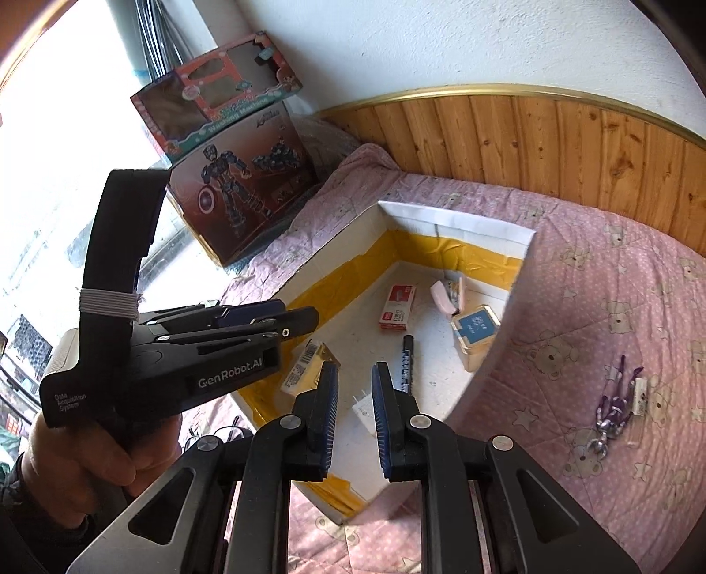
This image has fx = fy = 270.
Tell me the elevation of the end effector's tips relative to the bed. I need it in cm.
17.9 cm.
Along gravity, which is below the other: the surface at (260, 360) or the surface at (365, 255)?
The surface at (365, 255).
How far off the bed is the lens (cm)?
29.1 cm.
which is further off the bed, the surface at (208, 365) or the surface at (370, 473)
The surface at (208, 365).
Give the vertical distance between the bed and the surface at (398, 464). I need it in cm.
21.1 cm.
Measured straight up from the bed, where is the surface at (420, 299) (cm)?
0.0 cm.
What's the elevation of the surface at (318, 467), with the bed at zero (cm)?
21.8 cm.
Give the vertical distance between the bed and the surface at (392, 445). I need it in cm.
20.9 cm.
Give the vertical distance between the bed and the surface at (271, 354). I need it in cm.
20.5 cm.
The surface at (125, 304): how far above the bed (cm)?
26.7 cm.
